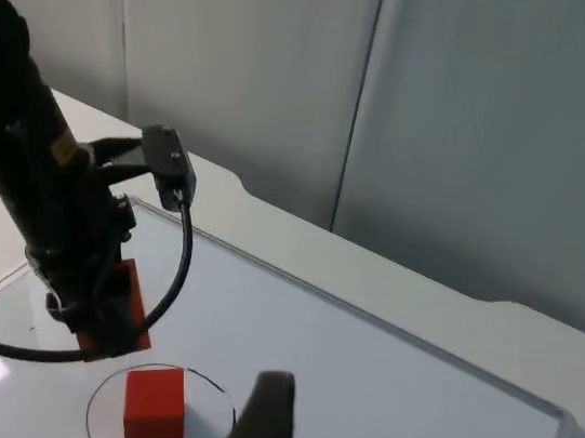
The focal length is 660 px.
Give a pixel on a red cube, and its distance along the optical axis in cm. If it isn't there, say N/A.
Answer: x=154, y=406, 55.0cm
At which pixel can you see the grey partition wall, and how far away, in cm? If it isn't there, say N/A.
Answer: x=460, y=127, 77.0cm
